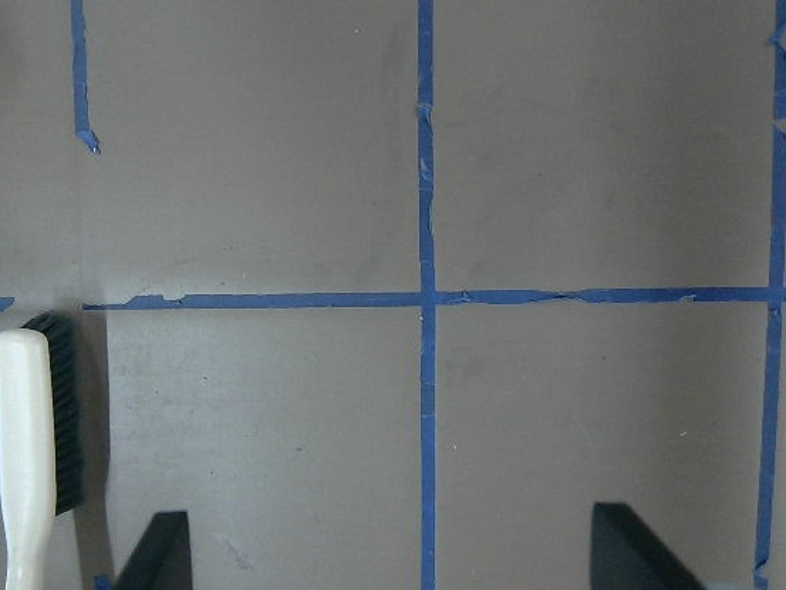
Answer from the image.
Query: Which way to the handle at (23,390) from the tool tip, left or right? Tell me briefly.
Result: Left, judging by the image.
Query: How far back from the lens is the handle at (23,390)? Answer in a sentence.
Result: It's roughly 43.1 cm from the lens.
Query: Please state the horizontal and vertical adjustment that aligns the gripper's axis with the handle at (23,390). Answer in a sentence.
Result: Move 21.7 cm to the left and 4.1 cm down.
